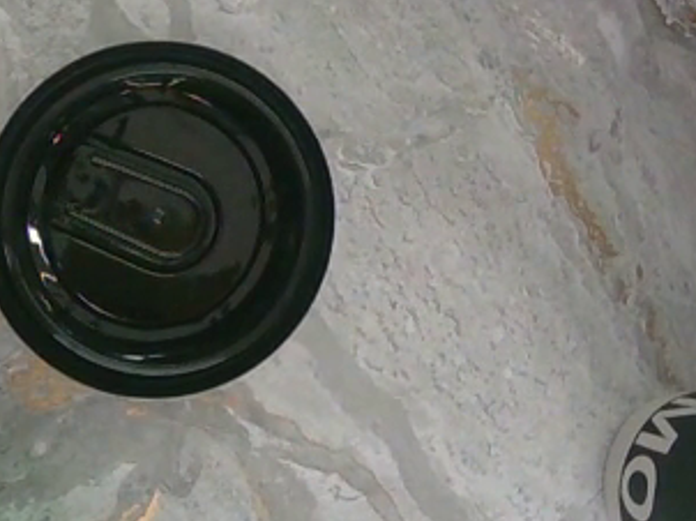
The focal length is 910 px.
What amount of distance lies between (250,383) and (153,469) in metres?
0.038

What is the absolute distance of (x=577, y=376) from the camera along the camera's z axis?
0.313 meters

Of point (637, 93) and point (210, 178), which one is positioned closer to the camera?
point (210, 178)

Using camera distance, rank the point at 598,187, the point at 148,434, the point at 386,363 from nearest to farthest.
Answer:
the point at 148,434
the point at 386,363
the point at 598,187

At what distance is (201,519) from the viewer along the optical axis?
27.6cm

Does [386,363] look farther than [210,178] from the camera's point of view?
Yes

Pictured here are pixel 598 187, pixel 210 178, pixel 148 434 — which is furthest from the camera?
pixel 598 187

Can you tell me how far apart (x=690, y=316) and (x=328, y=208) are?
154 millimetres

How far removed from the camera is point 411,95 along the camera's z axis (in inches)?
11.45

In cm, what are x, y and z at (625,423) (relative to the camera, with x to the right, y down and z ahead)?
(9.3, 5.4, 31.9)

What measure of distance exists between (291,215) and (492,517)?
0.422ft

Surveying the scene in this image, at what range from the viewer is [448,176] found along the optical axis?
29.6cm

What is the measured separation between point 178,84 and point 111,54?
0.020 m

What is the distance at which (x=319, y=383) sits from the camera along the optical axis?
0.285 m

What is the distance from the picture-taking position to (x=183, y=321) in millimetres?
247

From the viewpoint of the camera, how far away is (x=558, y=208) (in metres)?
0.309

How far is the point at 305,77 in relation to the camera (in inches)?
11.01

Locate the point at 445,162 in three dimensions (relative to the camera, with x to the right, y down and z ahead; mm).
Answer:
(31, -32, 296)

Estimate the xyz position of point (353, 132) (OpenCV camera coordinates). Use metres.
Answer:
(0.002, -0.041, 0.285)

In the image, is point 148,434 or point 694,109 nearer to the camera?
point 148,434

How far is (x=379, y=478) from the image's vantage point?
0.292m

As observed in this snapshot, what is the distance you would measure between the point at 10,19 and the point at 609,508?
249 millimetres
